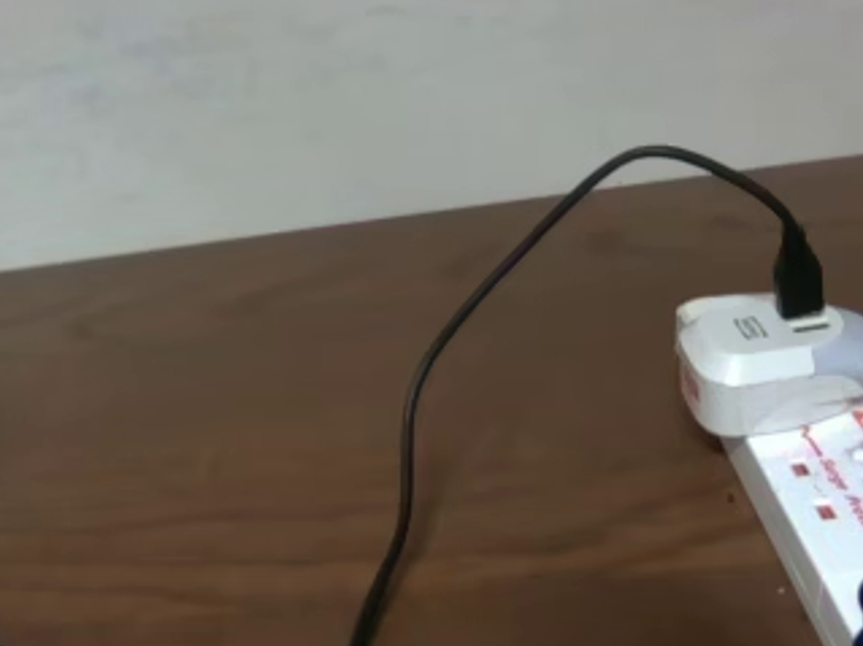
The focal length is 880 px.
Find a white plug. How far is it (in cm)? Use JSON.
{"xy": [777, 371], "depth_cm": 32.0}
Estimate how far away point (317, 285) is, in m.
0.555
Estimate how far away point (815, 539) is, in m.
0.284
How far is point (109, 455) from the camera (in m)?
0.433
